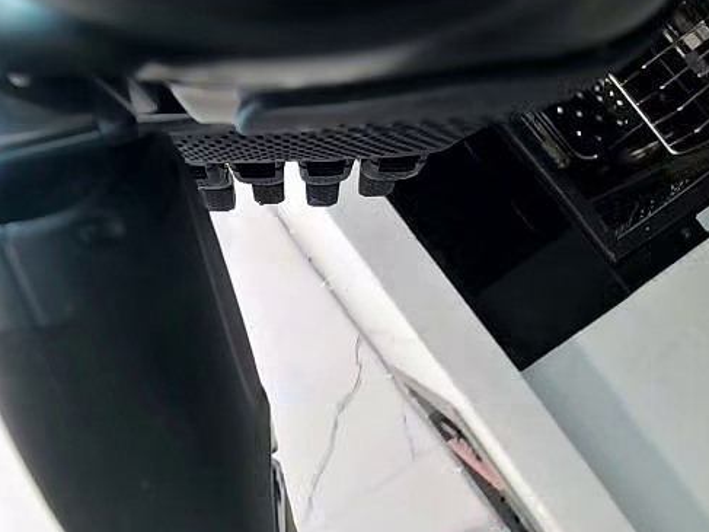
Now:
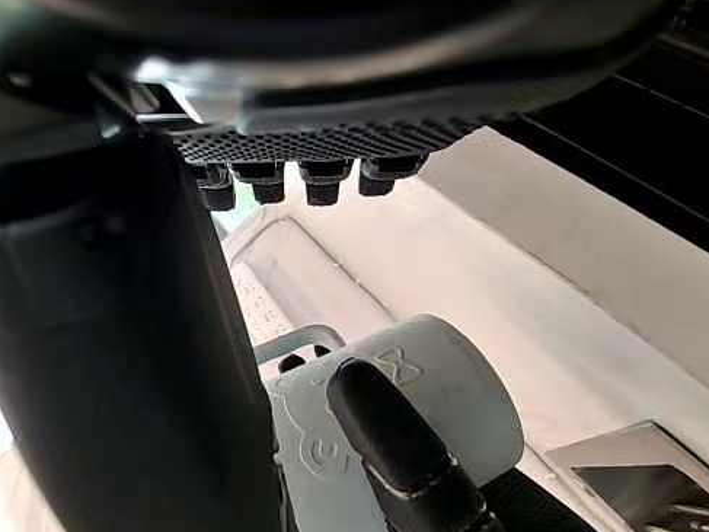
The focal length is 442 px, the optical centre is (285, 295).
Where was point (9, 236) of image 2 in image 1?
on the gripper
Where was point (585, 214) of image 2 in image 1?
[436, 312]
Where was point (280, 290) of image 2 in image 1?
hidden
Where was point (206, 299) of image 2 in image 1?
on the gripper
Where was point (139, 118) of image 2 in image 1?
on the gripper
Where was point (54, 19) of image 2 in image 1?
on the gripper
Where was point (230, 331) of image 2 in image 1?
on the gripper
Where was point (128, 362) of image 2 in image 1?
on the gripper
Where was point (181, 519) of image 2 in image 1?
on the gripper
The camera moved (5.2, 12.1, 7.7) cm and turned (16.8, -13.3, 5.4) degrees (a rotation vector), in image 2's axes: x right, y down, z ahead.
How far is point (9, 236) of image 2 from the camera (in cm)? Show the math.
Same point in image 1: it moves with the camera, so can't triangulate
Depth: about 4.6 cm
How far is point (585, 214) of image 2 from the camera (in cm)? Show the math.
Same point in image 1: (436, 312)
Lens distortion: small
Corrected for the turn = (436, 312) rotated by (-16.8, 13.3, -5.4) degrees = (584, 435)
Parallax in y = 435 - 214 = 221 px
Pixels from centre = 435 - 295 = 140 px
Depth = (focal length * move down - pixels from centre * move ahead) / parallax = (442 * 12.1 - 140 * 7.7) / 221 = (5348.2 - 1078) / 221 = 4270.2 / 221 = 19.3 cm
